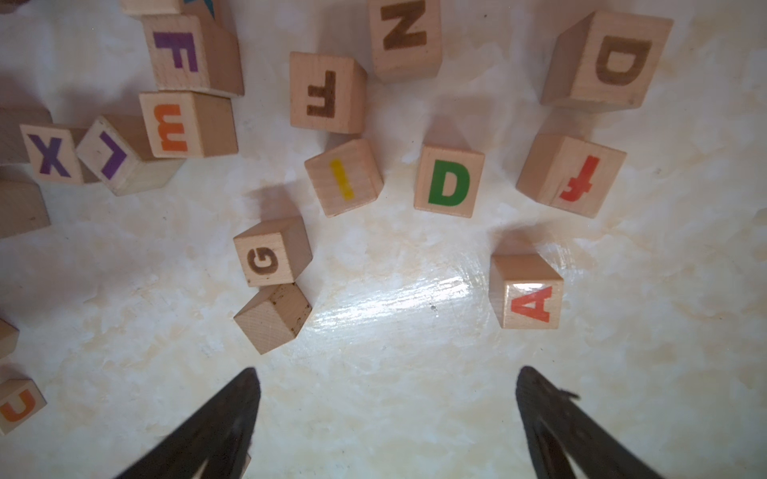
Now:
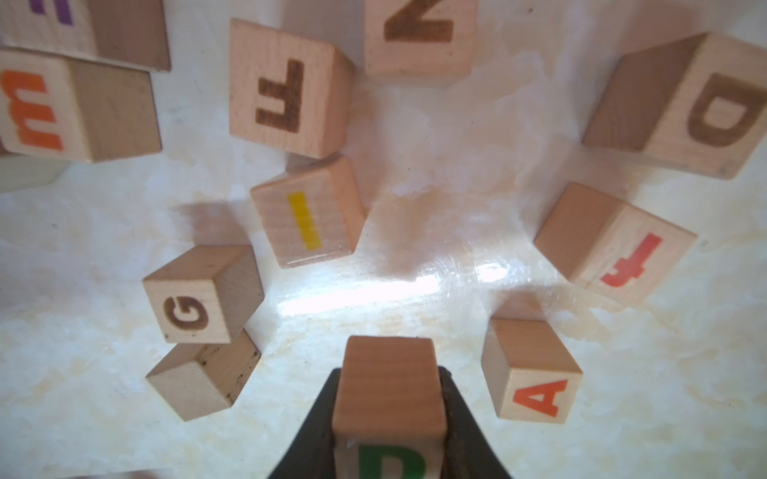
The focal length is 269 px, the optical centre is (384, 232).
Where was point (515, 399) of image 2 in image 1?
[513, 308]
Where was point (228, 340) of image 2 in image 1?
[291, 280]
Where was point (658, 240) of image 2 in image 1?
[596, 159]
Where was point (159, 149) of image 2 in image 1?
[237, 151]
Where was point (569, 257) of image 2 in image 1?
[536, 185]
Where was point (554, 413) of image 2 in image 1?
[547, 319]
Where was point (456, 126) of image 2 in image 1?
[443, 105]
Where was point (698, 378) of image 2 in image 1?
[685, 294]
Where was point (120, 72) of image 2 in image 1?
[216, 99]
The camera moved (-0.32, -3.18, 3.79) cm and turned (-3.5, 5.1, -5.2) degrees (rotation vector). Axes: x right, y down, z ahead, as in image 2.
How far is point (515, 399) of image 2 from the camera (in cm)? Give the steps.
Same point in image 1: (513, 308)
Lens distortion: small, but non-square pixels can throw off triangulation
Depth by eye ≈ 11.4 cm
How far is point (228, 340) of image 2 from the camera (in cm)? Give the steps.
Same point in image 1: (291, 280)
Lens distortion: small
Without the rotation = (291, 280) rotated by (3.5, -5.1, 5.2) degrees = (261, 255)
Parallax in y = 255 - 340 = -85 px
Pixels from centre = 255 - 232 = 23 px
Depth = (focal length * move down - pixels from centre * move ahead) / parallax = (269 * (-3.18) - 23 * 3.79) / (-85) = (-855.42 - 87.17) / (-85) = -942.59 / (-85) = 11.1 cm
